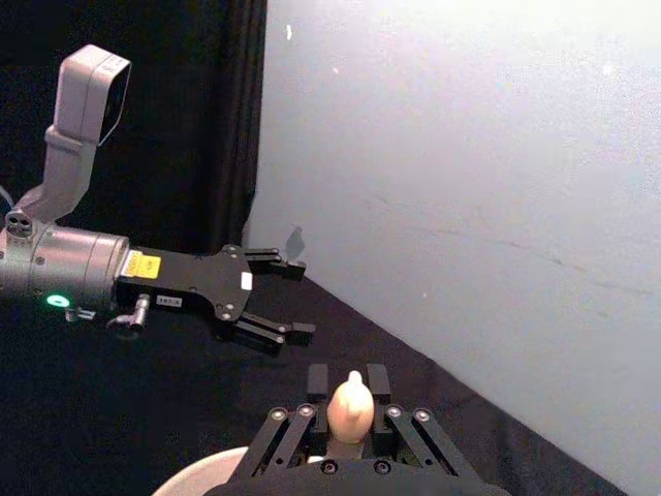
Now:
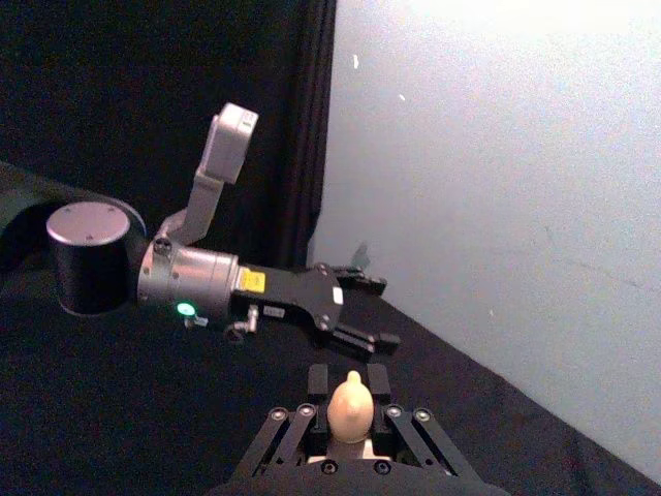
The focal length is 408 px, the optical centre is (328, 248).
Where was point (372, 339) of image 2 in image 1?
[283, 329]
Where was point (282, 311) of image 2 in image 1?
[179, 300]
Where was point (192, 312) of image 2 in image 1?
[67, 304]
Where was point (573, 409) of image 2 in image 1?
[501, 392]
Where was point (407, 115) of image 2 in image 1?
[340, 89]
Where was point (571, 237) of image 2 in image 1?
[501, 216]
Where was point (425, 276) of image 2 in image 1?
[358, 259]
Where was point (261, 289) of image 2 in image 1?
[154, 276]
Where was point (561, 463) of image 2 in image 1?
[487, 449]
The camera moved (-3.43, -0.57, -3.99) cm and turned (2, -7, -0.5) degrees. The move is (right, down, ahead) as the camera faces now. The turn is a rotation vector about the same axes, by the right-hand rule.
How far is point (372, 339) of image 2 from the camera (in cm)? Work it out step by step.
Same point in image 1: (283, 329)
Lens distortion: small
With the camera's turn undone = (283, 329) rotated by (-2, 7, 0.5) degrees = (332, 343)
Disparity in x = 332 - 372 = -40 px
Pixels from centre = 332 - 328 = 4 px
Depth = (focal length · move right - pixels from centre · move ahead) / disparity = (408 · (-3.43) - 4 · (-3.99)) / (-40) = (-1399.44 - (-15.96)) / (-40) = -1383.48 / (-40) = 34.6 cm
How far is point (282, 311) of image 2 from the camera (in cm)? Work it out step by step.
Same point in image 1: (179, 300)
Lens distortion: small
With the camera's turn undone = (179, 300) rotated by (-2, 7, 0.5) degrees = (232, 311)
Disparity in x = 232 - 282 = -50 px
Pixels from centre = 232 - 328 = -96 px
Depth = (focal length · move right - pixels from centre · move ahead) / disparity = (408 · (-3.43) - (-96) · (-3.99)) / (-50) = (-1399.44 - 383.04) / (-50) = -1782.48 / (-50) = 35.6 cm
